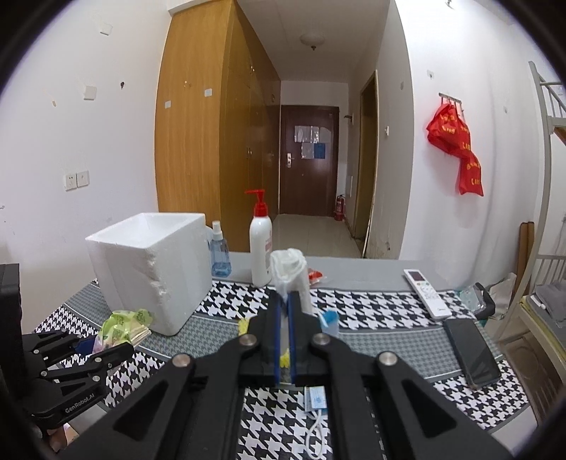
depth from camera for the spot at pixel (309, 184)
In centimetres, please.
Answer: Looks like 380.8 centimetres.
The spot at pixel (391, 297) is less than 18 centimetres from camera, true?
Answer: no
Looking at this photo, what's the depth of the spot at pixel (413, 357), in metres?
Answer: It's roughly 0.255 metres from the lens.
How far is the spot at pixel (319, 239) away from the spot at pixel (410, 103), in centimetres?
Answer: Best guess: 207.2 centimetres.
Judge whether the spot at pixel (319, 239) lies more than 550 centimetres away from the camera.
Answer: no
